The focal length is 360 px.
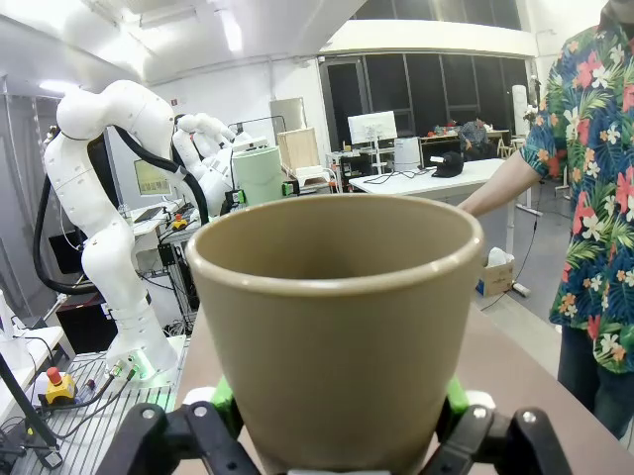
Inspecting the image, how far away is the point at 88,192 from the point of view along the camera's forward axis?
686mm

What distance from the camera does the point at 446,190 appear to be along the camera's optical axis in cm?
176.3

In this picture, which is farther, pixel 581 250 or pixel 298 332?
pixel 581 250

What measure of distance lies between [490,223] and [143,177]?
3452mm

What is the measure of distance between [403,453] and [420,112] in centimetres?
664.2

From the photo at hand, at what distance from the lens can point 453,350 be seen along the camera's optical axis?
0.262ft

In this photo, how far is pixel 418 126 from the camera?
5.996 meters

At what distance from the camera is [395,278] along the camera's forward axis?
0.062 metres

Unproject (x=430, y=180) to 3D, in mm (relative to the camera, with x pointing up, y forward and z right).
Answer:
(401, 1886, 626)

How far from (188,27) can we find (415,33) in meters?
3.818

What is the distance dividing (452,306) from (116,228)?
0.846 m

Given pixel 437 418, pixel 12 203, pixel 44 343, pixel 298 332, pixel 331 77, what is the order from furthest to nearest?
pixel 331 77 → pixel 12 203 → pixel 44 343 → pixel 437 418 → pixel 298 332

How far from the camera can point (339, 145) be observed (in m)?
5.994

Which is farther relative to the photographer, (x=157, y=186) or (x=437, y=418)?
(x=157, y=186)

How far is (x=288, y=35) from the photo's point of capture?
4226mm

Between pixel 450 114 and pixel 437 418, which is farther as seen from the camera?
pixel 450 114

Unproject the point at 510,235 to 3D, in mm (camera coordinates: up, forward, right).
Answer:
(125, 2276, 1368)

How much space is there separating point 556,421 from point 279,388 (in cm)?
49.4

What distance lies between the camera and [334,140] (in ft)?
19.531

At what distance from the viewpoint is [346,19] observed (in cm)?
391.1

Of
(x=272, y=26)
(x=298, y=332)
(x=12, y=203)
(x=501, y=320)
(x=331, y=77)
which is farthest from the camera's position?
(x=331, y=77)

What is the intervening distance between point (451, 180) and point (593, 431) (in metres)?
1.688

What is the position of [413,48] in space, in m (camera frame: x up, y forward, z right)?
(3.550, 5.355, 1.666)
